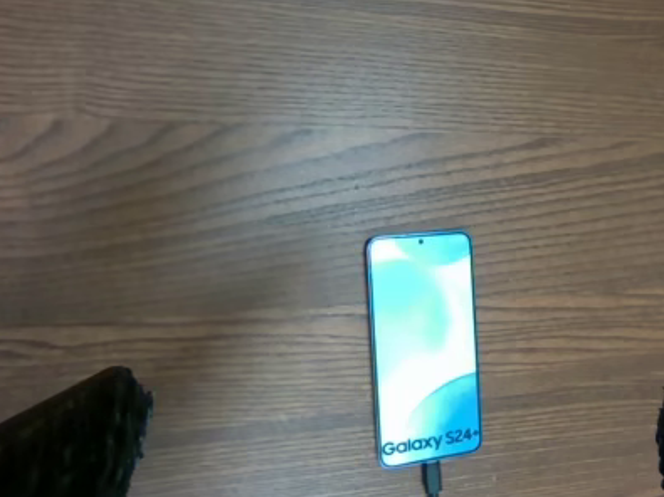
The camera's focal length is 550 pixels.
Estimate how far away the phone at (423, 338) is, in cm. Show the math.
Physical size ~ 15.7 cm
Edge pixels: (417, 234), (431, 461)
Size in the image = sqrt((431 - 417)**2 + (461 - 234)**2) = 227 px
Depth = focal length * physical size / size in the image = 550 * 15.7 / 227 = 38.0 cm
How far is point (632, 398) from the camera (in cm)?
43.7
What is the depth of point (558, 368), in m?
0.417
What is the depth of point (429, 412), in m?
0.377
